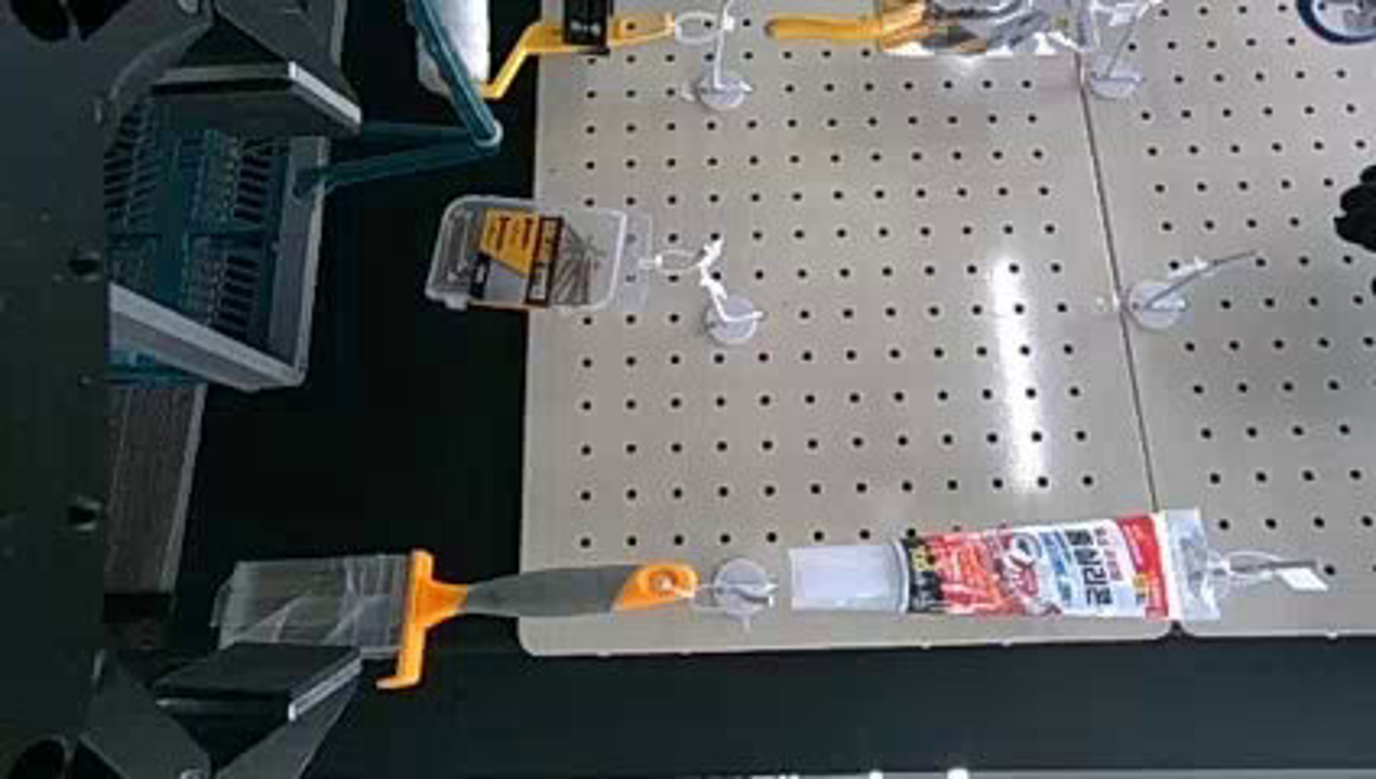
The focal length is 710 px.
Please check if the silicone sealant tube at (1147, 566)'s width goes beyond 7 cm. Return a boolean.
false
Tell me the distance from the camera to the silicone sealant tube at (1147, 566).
33.9 cm
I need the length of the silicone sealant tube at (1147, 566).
20.6 cm
